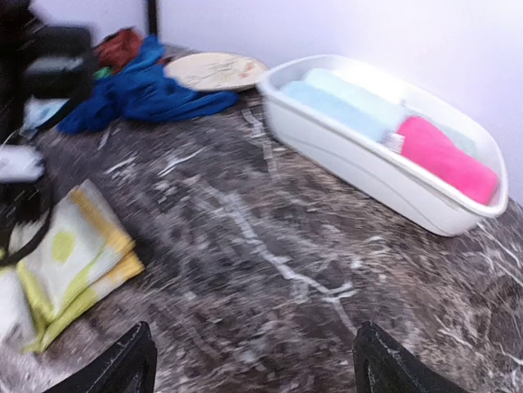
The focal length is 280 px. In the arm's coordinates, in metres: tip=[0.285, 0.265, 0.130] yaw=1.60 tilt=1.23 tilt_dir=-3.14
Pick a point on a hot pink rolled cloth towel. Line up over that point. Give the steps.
Hot pink rolled cloth towel: pixel (449, 155)
Where the gripper would land: (245, 381)
Error right in the picture: about 0.245 m
Error up in the picture: about 0.210 m
Picture right, in the arm's axes = (cos(yaw), sin(yaw)) = (cos(1.60), sin(1.60)) = (-0.029, 1.000)
Picture up, in the arm's axes = (-sin(yaw), cos(yaw)) = (-1.000, -0.029)
Move = error right * picture right + error up * picture up = 0.245 * (-0.029, 1.000) + 0.210 * (-1.000, -0.029) = (-0.217, 0.239) m
Target = tip + move = (0.285, 0.265) + (-0.217, 0.239) = (0.068, 0.504) m
Length of the move = sqrt((-0.217)^2 + 0.239^2) = 0.323 m
Lined up before moving (within 0.02 m)? 0.323 >= 0.02, so no
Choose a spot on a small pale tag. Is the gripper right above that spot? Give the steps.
Small pale tag: pixel (395, 142)
Where the gripper would land: (245, 381)
Error right in the picture: about 0.184 m
Error up in the picture: about 0.248 m
Picture right, in the arm's axes = (cos(yaw), sin(yaw)) = (cos(1.60), sin(1.60)) = (-0.029, 1.000)
Picture up, in the arm's axes = (-sin(yaw), cos(yaw)) = (-1.000, -0.029)
Move = error right * picture right + error up * picture up = 0.184 * (-0.029, 1.000) + 0.248 * (-1.000, -0.029) = (-0.253, 0.177) m
Target = tip + move = (0.285, 0.265) + (-0.253, 0.177) = (0.032, 0.442) m
Length of the move = sqrt((-0.253)^2 + 0.177^2) = 0.309 m
Lined up (within 0.02 m)? 0.309 >= 0.02, so no
